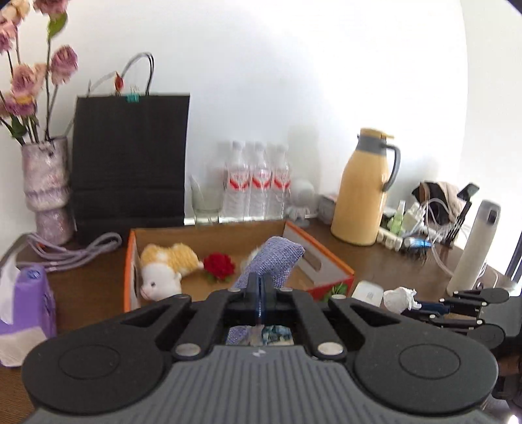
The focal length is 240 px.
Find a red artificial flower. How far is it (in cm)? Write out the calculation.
Position in the image: (216, 264)
Edge pixels: (209, 273), (230, 257)
Size in the image = sqrt((230 - 209)^2 + (273 - 257)^2) = 26 px
Real size: about 4.8 cm
Depth = focal length * real size / size in the image = 240 * 4.8 / 26 = 44.3 cm
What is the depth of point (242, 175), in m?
0.610
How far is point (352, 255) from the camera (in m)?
0.576
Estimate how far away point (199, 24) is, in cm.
45.4
